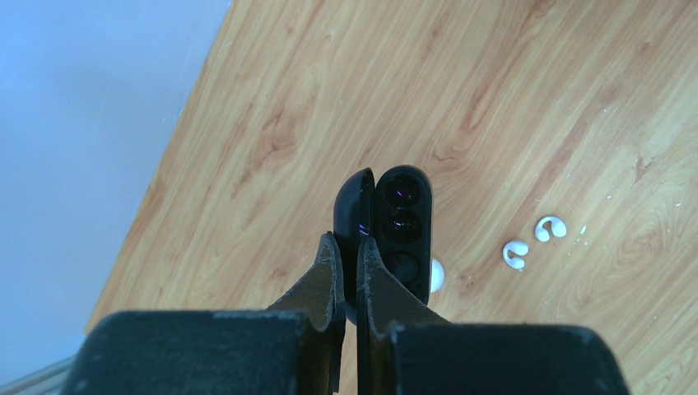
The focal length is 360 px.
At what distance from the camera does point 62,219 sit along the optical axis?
42.4 centimetres

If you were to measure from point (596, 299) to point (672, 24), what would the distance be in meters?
0.261

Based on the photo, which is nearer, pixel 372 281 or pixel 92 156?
pixel 372 281

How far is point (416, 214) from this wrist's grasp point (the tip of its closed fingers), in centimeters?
2.9

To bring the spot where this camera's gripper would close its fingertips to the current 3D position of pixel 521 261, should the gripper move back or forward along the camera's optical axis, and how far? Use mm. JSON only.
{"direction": "forward", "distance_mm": 208}

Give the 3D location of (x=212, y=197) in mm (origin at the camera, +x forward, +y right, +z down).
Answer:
(479, -192, -5)

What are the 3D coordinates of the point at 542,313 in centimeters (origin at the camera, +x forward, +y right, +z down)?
(35.9, 19.0, 11.4)

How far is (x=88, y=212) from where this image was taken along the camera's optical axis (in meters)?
0.450

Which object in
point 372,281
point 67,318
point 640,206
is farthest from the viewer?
point 67,318

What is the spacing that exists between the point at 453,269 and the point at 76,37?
1.447 feet

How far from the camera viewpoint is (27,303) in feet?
1.471

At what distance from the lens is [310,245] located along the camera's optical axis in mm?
437

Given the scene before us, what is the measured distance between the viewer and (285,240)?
1.468 ft

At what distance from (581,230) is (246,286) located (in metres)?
0.394

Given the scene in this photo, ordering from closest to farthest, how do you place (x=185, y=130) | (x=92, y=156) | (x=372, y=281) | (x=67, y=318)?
(x=372, y=281), (x=92, y=156), (x=185, y=130), (x=67, y=318)

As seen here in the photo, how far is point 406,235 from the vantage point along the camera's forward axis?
146 mm

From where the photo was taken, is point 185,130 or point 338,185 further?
point 185,130

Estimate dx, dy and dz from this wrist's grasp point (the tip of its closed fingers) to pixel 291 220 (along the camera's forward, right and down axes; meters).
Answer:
(0.294, -0.078, 0.006)

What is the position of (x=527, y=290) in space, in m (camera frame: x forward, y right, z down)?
(0.363, 0.176, 0.092)

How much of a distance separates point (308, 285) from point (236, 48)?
1.481 ft

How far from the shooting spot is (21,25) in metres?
0.300

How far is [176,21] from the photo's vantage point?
411 millimetres

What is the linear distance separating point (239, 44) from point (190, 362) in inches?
19.60

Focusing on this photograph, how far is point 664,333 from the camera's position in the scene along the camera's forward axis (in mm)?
327

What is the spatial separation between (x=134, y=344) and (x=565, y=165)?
0.392 meters

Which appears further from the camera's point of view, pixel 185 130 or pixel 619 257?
pixel 185 130

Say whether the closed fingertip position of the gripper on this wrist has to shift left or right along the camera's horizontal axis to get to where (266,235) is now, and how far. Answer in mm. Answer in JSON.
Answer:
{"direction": "left", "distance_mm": 113}
